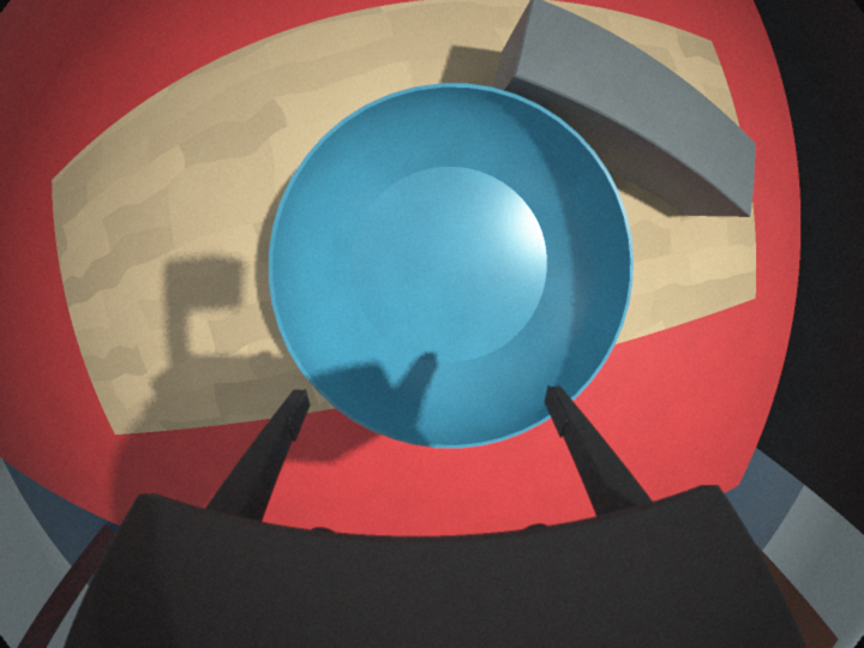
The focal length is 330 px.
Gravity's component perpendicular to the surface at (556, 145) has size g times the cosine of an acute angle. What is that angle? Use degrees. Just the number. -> 68
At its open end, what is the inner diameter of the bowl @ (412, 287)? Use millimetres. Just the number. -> 149
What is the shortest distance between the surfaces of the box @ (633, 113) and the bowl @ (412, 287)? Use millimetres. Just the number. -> 4
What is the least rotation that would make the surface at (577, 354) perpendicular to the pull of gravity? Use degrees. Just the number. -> 66
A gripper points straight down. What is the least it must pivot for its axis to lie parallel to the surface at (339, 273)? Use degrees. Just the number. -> 46
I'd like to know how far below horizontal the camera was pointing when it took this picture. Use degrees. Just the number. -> 75
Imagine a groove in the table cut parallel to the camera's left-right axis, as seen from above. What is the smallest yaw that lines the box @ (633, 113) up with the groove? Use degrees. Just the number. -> 14
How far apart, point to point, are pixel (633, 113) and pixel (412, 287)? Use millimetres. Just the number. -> 133
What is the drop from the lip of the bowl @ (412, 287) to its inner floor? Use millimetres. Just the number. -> 40
